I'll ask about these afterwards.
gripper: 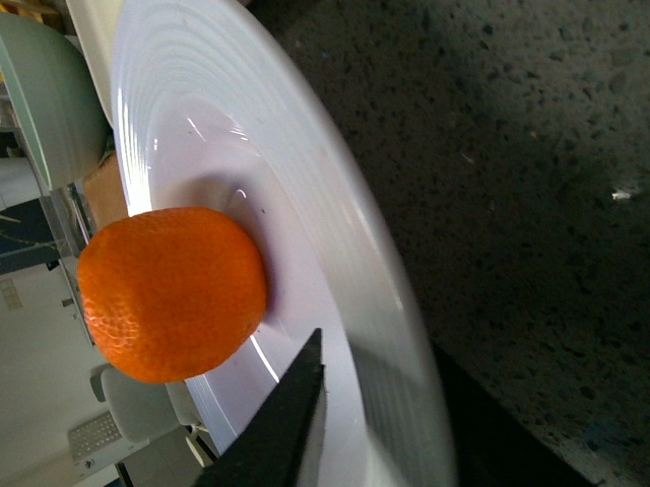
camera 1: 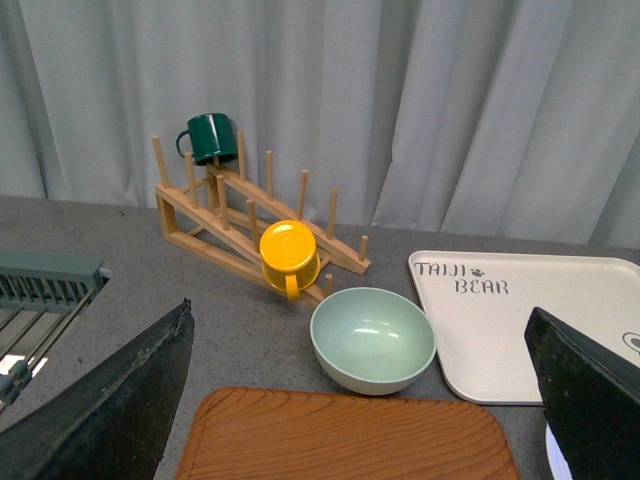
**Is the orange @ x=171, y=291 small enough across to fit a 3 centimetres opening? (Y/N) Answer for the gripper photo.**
N

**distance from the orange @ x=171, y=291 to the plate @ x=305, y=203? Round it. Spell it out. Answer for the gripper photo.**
eight centimetres

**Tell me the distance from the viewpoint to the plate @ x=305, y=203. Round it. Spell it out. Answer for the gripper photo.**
seven centimetres

